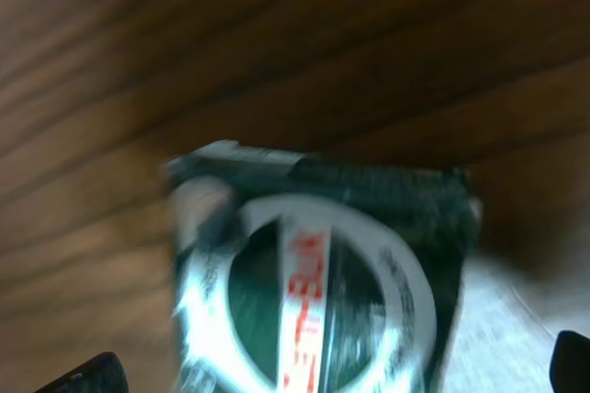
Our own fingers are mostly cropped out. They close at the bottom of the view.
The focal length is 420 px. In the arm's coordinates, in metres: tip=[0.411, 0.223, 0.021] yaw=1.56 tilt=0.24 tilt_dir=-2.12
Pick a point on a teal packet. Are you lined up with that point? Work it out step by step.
Teal packet: pixel (324, 244)
Where the gripper would land: (326, 382)
Error right in the picture ≈ -0.001 m
Error up in the picture ≈ 0.032 m
Picture right, in the arm's axes = (cos(yaw), sin(yaw)) = (cos(1.56), sin(1.56)) = (0.011, 1.000)
Picture up, in the arm's axes = (-sin(yaw), cos(yaw)) = (-1.000, 0.011)
Move = error right × picture right + error up × picture up = -0.001 × (0.011, 1.000) + 0.032 × (-1.000, 0.011) = (-0.032, -0.001) m
Goal = tip + move = (0.411, 0.223) + (-0.032, -0.001) = (0.379, 0.222) m
Distance to move = √((-0.032)² + (-0.001)²) = 0.032 m
Lined up (within 0.02 m)? 0.032 ≥ 0.02, so no
